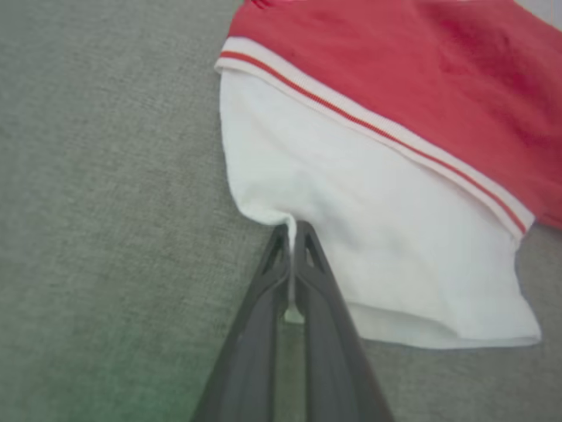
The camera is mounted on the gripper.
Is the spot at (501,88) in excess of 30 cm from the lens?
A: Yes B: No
B
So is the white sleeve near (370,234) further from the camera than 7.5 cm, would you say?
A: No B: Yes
B
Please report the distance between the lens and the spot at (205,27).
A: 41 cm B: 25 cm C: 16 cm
C
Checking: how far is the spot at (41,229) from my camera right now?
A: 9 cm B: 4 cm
A
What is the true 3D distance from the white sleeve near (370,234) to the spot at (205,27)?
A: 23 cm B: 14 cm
B
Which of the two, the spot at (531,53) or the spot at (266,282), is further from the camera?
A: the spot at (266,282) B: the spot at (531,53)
B
